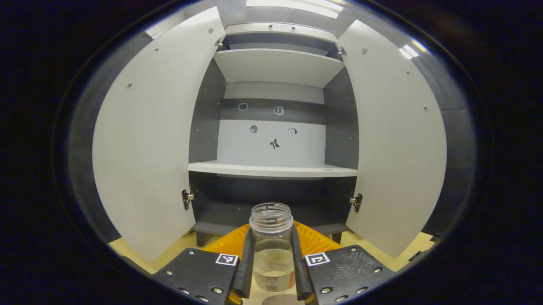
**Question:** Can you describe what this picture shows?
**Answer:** A gripper holds a clear open container in front of a cabinet with its white doors swung open and its shelves mostly empty.

**Question:** Would pixel (257, 215) be more than 6 centimetres from the camera in this shot? Return a boolean.
**Answer:** true

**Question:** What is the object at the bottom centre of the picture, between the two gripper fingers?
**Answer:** It is a clear, see-through jar or bottle with an open top.

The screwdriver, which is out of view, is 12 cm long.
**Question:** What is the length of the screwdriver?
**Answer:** 12 cm

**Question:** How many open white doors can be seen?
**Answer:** There are two open white doors.

**Question:** I'd like the distance from the camera to the cabinet at (275, 169). Report lengths in centimetres. Digits only.
**Answer:** 34.5

